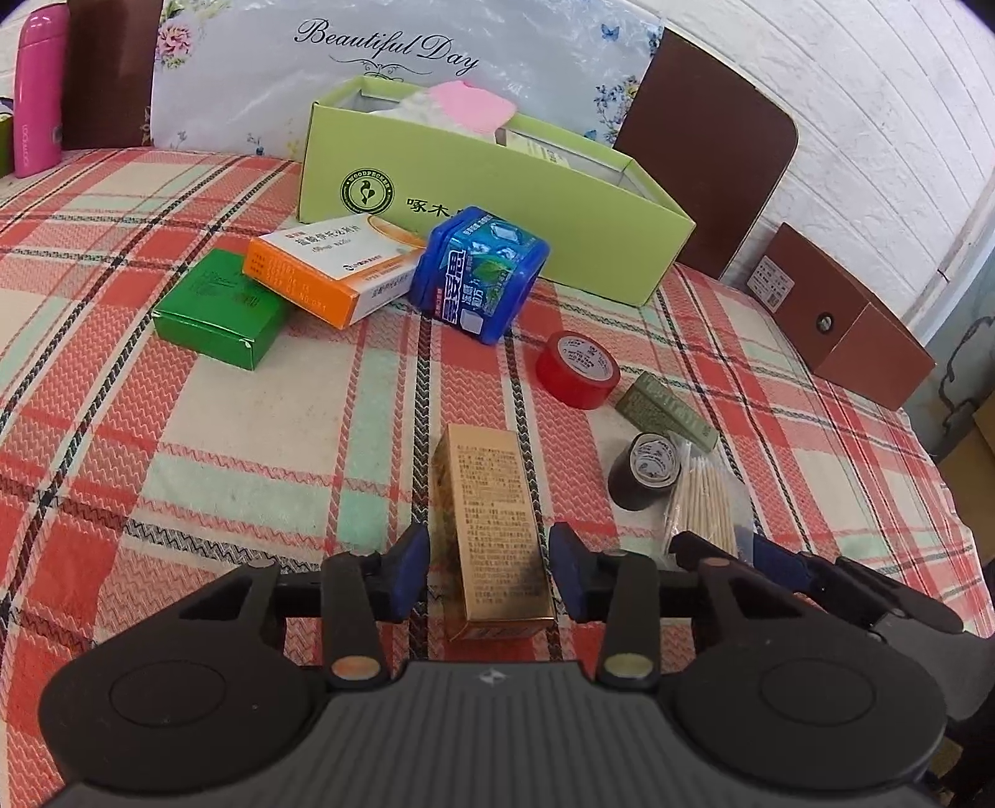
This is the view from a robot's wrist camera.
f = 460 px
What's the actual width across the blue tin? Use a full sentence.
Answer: A gripper closing on the blue tin needs an opening of about 6 cm.
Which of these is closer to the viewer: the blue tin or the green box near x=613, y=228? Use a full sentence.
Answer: Between the blue tin and the green box near x=613, y=228, the one that comes first in depth is the blue tin.
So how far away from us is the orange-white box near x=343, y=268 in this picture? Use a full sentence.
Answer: The range from the camera to the orange-white box near x=343, y=268 is 20 cm.
